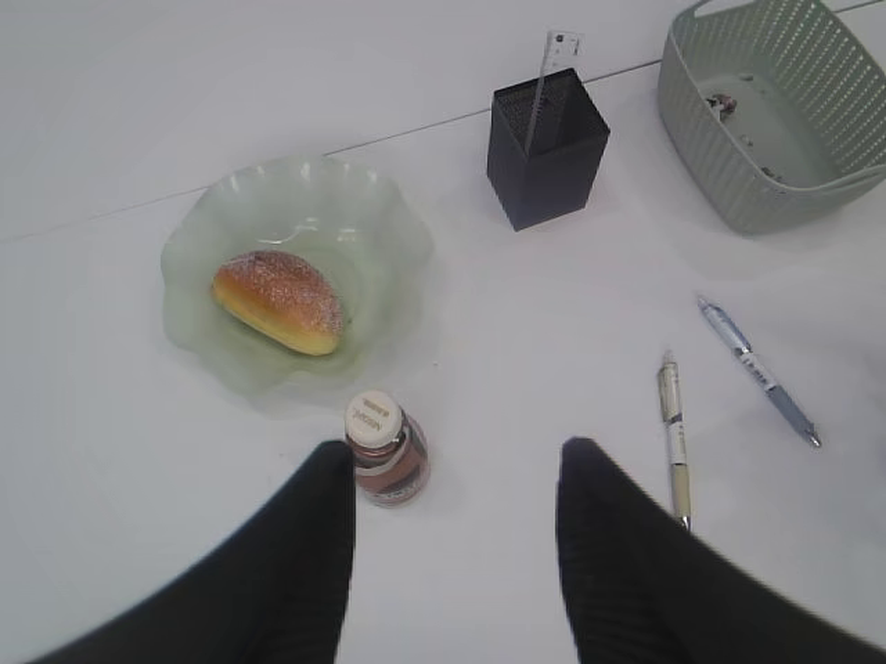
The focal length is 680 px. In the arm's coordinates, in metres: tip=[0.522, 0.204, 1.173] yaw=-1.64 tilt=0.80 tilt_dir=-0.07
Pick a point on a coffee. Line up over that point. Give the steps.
Coffee: pixel (384, 446)
Where the gripper would land: (446, 590)
Gap right in the image ≈ -0.037 m
Gap up in the image ≈ 0.070 m
Image right, in the arm's axes = (cos(yaw), sin(yaw)) = (cos(-1.64), sin(-1.64)) = (-0.069, -0.998)
Image up, in the arm's axes = (-sin(yaw), cos(yaw)) = (0.998, -0.069)
Move = gap right * image right + gap up * image up = -0.037 * (-0.069, -0.998) + 0.070 * (0.998, -0.069) = (0.072, 0.032) m
Target = tip + move = (0.522, 0.204) + (0.072, 0.032) = (0.594, 0.236) m
Distance to move = sqrt(0.072^2 + 0.032^2) = 0.079 m
Lined up before the move (within 0.02 m)? 0.079 >= 0.02, so no
